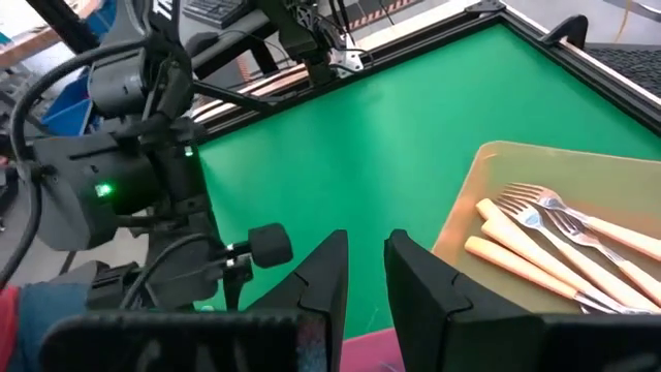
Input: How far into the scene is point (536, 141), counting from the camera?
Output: Depth: 44.9 cm.
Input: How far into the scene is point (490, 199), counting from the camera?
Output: Depth: 39.9 cm.
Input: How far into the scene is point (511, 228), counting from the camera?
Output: Depth: 36.3 cm.
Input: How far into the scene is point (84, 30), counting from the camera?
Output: Depth: 56.2 cm.
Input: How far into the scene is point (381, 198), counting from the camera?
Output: Depth: 47.7 cm.
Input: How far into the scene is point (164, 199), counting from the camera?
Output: Depth: 27.5 cm.
